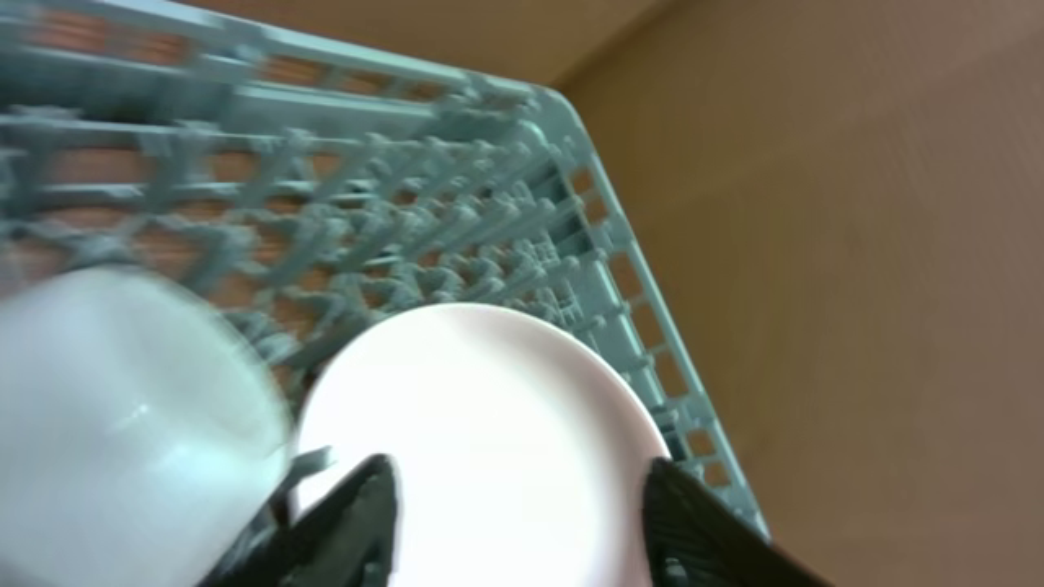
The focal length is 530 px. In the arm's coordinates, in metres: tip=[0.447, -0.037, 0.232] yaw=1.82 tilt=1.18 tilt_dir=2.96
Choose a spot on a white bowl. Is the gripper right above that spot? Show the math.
White bowl: at (115, 424)
Going straight down, the gripper lands at: (236, 543)
Error right in the image ≈ -0.048 m
Error up in the image ≈ 0.023 m
Image right, in the arm's axes = (cos(yaw), sin(yaw)) = (cos(1.82), sin(1.82)) = (-0.247, 0.969)
Image up, in the arm's axes = (-sin(yaw), cos(yaw)) = (-0.969, -0.247)
Move = error right * image right + error up * image up = -0.048 * (-0.247, 0.969) + 0.023 * (-0.969, -0.247) = (-0.010, -0.052) m
New position = tip + move = (0.447, -0.037) + (-0.010, -0.052) = (0.437, -0.089) m
Distance to move = sqrt((-0.010)^2 + (-0.052)^2) = 0.053 m
Lined up (within 0.02 m)? 0.053 >= 0.02, so no
